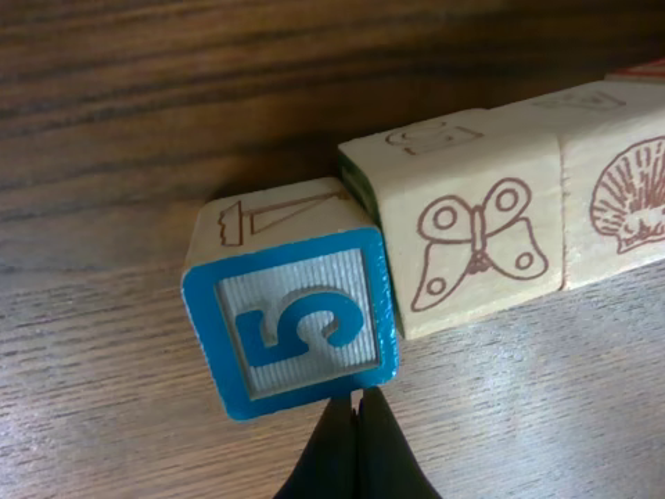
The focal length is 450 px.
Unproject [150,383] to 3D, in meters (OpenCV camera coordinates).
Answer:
(-0.041, 0.031, 0.105)

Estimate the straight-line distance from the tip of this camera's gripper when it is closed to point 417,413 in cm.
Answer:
3.5

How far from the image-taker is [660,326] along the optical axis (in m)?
0.13

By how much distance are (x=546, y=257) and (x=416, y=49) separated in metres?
0.05

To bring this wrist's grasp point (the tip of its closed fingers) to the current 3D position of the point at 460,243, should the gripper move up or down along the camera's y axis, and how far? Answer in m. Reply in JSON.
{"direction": "up", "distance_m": 0.035}

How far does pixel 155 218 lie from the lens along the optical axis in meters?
0.09

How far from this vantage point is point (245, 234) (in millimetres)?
71

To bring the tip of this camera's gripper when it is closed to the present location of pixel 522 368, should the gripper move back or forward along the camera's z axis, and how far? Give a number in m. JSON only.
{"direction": "forward", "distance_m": 0.029}

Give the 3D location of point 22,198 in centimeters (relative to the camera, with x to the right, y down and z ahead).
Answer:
(-5.7, -0.9, 8.6)

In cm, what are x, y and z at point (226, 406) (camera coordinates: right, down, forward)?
(-1.7, 2.5, 7.2)

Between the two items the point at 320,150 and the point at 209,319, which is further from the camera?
the point at 320,150

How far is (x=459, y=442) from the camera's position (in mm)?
130

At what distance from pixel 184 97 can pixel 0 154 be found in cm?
3.4

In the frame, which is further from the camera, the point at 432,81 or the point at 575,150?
the point at 432,81

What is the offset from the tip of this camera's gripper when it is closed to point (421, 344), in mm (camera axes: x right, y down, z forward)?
(18, -9, 19)

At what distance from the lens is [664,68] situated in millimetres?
84

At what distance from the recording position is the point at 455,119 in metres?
0.09

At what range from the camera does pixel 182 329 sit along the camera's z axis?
0.10 meters

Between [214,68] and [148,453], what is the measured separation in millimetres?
91

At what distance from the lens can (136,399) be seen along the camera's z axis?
10.6cm

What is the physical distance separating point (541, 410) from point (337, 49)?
11.7 centimetres

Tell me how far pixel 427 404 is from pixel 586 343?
0.05m

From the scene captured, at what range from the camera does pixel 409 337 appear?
74mm

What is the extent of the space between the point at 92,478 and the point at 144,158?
8.0 centimetres
